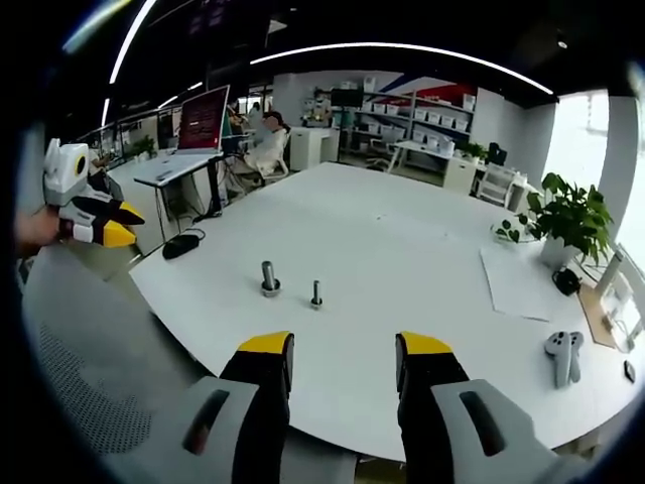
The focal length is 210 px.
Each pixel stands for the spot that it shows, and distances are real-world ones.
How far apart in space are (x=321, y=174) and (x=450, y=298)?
2.754 feet

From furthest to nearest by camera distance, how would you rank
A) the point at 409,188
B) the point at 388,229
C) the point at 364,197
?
the point at 409,188
the point at 364,197
the point at 388,229

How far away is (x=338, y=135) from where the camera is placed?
3999mm

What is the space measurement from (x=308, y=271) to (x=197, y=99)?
823 mm

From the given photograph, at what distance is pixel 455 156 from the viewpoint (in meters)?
2.847

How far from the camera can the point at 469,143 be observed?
2.733 meters

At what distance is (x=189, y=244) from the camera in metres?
0.445

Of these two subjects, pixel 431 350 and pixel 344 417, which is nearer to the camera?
pixel 431 350

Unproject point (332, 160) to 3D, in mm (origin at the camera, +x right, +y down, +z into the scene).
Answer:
(-89, -1653, 4185)

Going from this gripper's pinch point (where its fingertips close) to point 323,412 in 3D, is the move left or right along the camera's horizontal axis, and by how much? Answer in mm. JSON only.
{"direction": "left", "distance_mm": 28}

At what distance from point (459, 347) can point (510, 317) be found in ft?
0.584

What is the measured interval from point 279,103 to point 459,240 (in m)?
6.357

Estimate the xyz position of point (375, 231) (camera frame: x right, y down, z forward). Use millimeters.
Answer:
(109, -25, 582)

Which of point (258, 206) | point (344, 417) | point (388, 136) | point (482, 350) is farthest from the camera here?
point (388, 136)

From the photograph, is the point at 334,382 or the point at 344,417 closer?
the point at 344,417

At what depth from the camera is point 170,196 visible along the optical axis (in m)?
1.698

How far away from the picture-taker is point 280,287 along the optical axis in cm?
37.9

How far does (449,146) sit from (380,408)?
3.545 meters

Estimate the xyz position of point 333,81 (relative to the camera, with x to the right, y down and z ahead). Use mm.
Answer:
(-94, -4514, 4756)

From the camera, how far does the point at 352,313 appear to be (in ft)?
1.128

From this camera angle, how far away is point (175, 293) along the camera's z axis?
1.062ft

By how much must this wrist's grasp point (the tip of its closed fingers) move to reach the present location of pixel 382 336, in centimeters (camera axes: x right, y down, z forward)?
(6.2, 9.7, 17.9)

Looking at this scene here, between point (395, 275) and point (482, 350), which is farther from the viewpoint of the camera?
point (395, 275)

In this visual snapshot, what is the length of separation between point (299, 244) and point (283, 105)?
6.163 m

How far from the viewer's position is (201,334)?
268 mm

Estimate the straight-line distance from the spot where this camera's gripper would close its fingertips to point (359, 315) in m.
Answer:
0.226

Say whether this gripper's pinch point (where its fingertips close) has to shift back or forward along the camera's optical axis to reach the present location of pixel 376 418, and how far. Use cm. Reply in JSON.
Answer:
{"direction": "forward", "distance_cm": 6.4}
